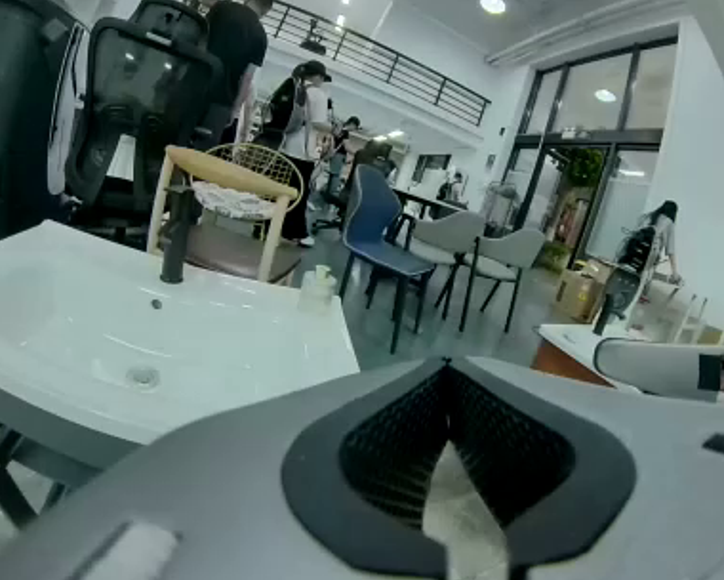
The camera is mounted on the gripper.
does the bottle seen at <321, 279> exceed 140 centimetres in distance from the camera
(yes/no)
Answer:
No.
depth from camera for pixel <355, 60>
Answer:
About 494 centimetres.
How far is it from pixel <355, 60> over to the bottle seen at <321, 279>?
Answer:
About 639 centimetres.
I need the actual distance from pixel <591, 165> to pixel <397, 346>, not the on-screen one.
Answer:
About 490 centimetres.
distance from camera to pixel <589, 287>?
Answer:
About 265 centimetres.
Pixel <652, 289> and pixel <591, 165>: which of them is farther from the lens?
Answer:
Pixel <591, 165>.
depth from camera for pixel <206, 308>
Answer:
About 54 centimetres.
